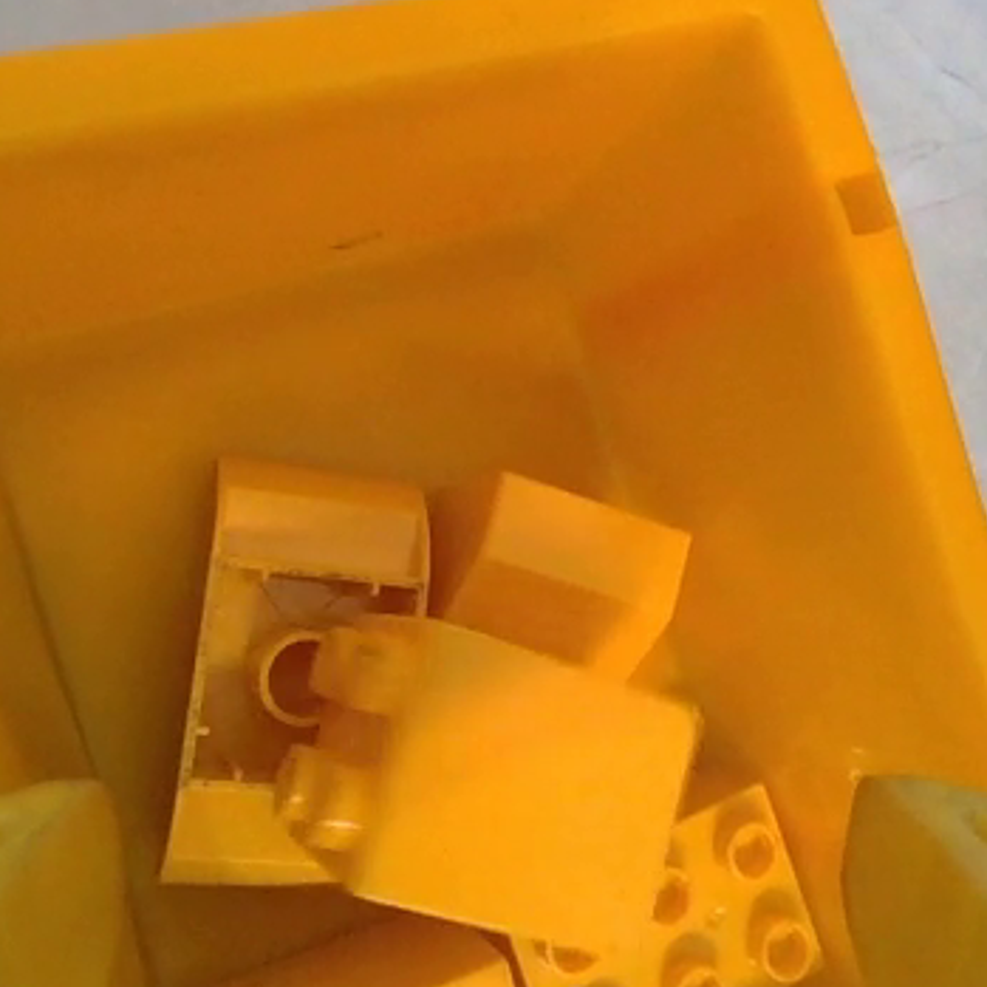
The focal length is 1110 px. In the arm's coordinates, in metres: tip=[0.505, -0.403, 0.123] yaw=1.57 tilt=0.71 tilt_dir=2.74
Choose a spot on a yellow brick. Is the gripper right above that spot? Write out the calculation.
Yellow brick: at (518, 787)
Going straight down, the gripper lands at: (377, 785)
Offset right in the picture ≈ 0.017 m
Offset up in the picture ≈ -0.001 m
Picture right, in the arm's axes = (cos(yaw), sin(yaw)) = (cos(1.57), sin(1.57)) = (0.001, 1.000)
Picture up, in the arm's axes = (-sin(yaw), cos(yaw)) = (-1.000, 0.001)
Move = offset right * picture right + offset up * picture up = 0.017 * (0.001, 1.000) + (-0.001) * (-1.000, 0.001) = (0.001, 0.017) m
New position = tip + move = (0.505, -0.403) + (0.001, 0.017) = (0.506, -0.386) m
Length of the move = sqrt(0.001^2 + 0.017^2) = 0.017 m
Lined up (within 0.02 m)? 0.017 < 0.02, so yes
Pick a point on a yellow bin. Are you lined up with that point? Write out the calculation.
Yellow bin: at (292, 108)
Going straight down, the gripper lands at: (377, 785)
Offset right in the picture ≈ -0.014 m
Offset up in the picture ≈ 0.073 m
Picture right, in the arm's axes = (cos(yaw), sin(yaw)) = (cos(1.57), sin(1.57)) = (0.001, 1.000)
Picture up, in the arm's axes = (-sin(yaw), cos(yaw)) = (-1.000, 0.001)
Move = offset right * picture right + offset up * picture up = -0.014 * (0.001, 1.000) + 0.073 * (-1.000, 0.001) = (-0.073, -0.014) m
New position = tip + move = (0.505, -0.403) + (-0.073, -0.014) = (0.432, -0.417) m
Length of the move = sqrt((-0.073)^2 + (-0.014)^2) = 0.074 m
Lined up (within 0.02 m)? 0.074 >= 0.02, so no
